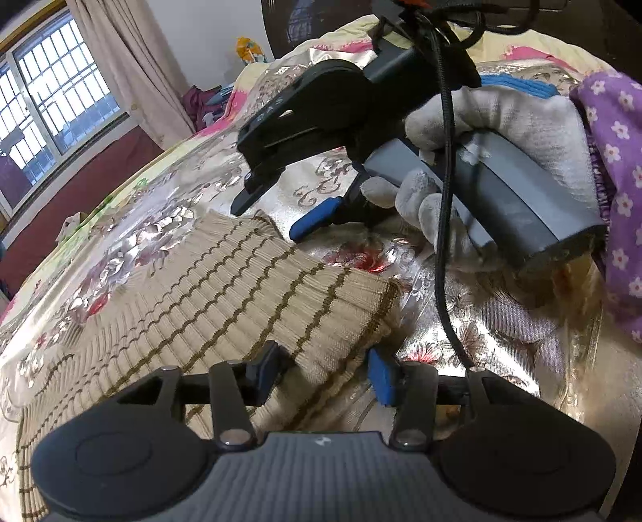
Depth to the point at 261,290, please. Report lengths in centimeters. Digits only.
19.3
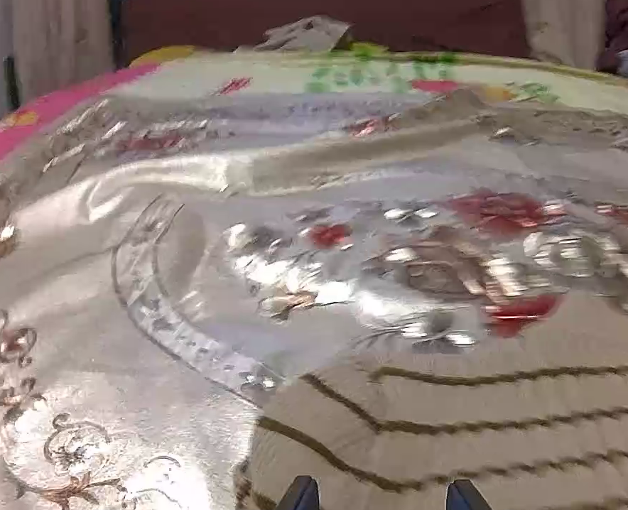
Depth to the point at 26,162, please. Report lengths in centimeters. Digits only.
65.0
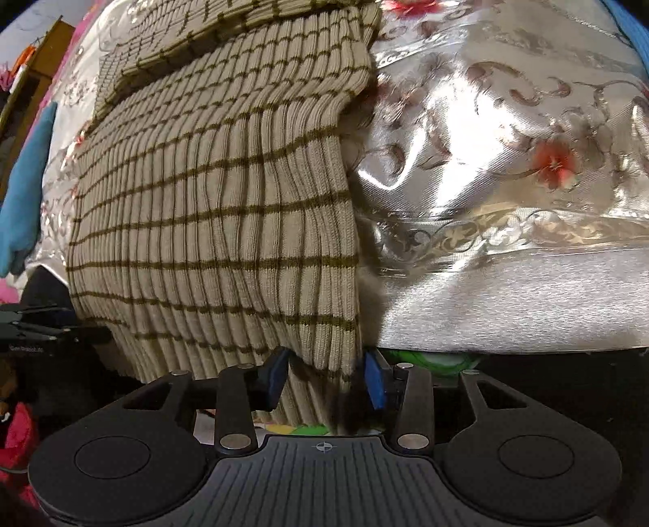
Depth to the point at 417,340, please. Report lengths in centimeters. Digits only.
13.2
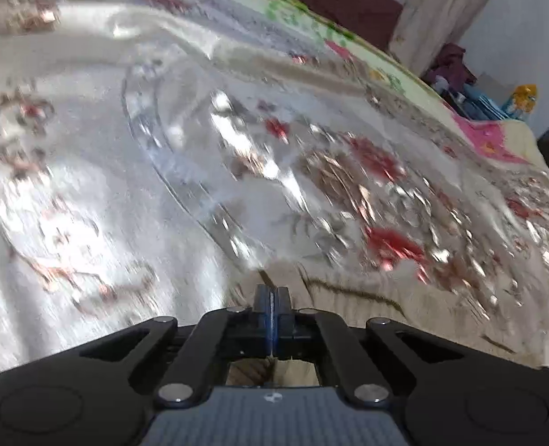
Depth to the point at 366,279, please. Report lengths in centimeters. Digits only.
24.0
